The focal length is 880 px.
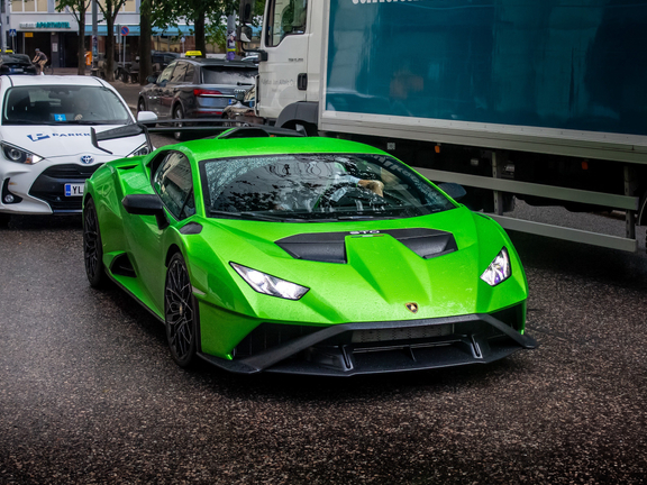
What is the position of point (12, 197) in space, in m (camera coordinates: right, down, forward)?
(-3.26, -0.48, 9.33)

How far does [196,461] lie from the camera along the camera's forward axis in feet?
12.3

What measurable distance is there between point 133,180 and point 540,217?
5808 millimetres

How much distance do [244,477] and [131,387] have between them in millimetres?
1337

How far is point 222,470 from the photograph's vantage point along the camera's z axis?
365 centimetres

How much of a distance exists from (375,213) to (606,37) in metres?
2.77

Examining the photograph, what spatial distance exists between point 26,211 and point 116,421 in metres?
5.66

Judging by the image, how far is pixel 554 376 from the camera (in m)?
4.88

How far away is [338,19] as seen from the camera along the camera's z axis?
9655mm

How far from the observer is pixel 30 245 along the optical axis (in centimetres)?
873

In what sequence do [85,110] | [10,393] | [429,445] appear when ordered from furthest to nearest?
1. [85,110]
2. [10,393]
3. [429,445]

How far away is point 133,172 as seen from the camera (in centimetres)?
667

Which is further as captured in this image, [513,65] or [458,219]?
[513,65]

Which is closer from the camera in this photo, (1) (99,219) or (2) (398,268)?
(2) (398,268)

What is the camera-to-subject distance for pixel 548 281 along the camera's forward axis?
24.3 feet

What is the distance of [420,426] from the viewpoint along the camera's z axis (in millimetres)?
4142

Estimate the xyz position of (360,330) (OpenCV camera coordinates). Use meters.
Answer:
(0.18, 0.43, 4.29)

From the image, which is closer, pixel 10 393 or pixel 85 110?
pixel 10 393

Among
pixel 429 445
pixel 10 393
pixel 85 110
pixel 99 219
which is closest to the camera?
pixel 429 445

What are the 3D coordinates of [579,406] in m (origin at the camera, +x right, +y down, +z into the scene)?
(1.28, 0.82, 4.41)

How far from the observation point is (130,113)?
10878 mm

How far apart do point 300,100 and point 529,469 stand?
7725 mm

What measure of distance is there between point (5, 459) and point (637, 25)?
5255 mm
